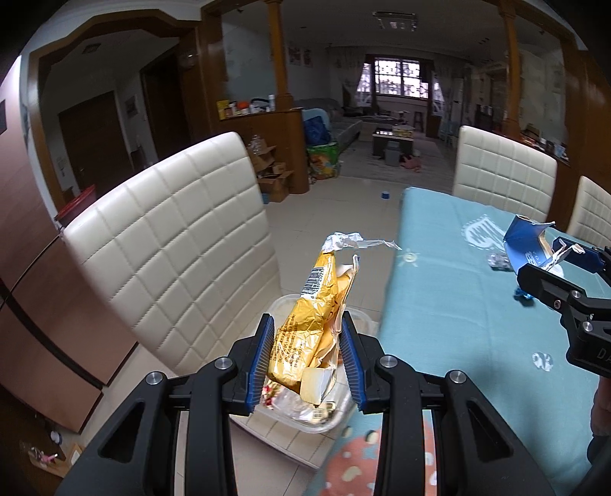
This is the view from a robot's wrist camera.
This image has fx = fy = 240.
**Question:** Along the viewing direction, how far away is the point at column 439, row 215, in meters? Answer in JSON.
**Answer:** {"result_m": 0.47}

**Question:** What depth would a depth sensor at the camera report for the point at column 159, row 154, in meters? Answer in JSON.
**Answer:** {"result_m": 2.61}

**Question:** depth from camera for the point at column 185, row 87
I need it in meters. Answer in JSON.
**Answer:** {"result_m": 1.77}

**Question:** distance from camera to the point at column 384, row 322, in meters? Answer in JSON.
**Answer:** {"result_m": 0.30}

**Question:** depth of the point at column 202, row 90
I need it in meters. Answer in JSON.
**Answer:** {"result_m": 1.75}

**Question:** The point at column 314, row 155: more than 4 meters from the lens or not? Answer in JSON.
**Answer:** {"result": false}

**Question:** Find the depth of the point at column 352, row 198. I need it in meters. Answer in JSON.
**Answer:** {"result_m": 2.18}

